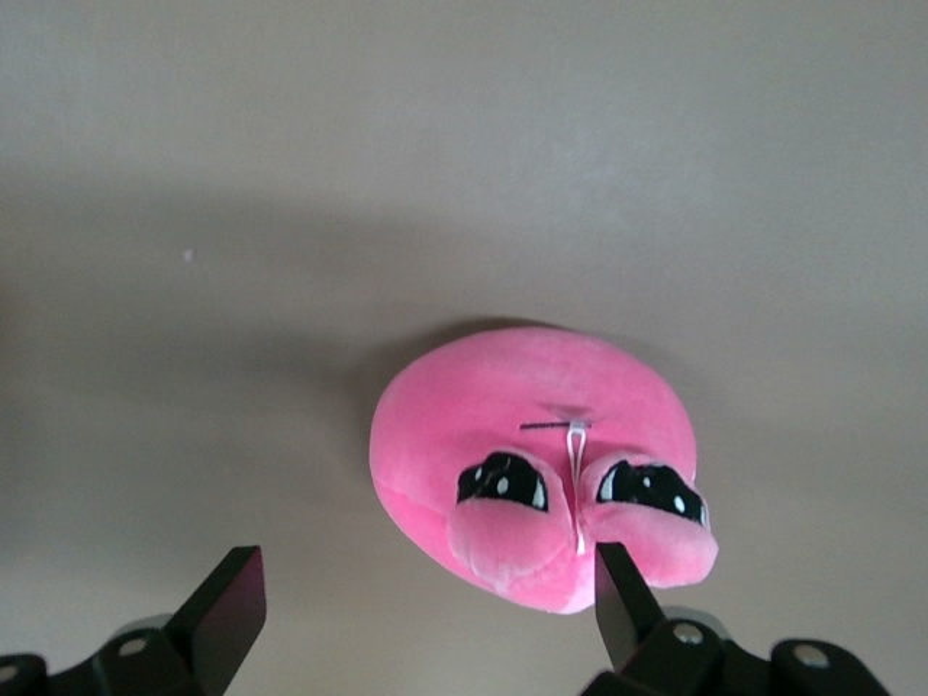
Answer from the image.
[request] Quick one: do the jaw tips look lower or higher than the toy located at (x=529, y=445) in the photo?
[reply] The jaw tips are lower in the photo.
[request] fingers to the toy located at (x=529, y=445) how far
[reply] Measured at the fingertips, my distance to the toy located at (x=529, y=445) is 98 mm.
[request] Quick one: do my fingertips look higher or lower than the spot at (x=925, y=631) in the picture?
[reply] The fingertips are higher in the picture.
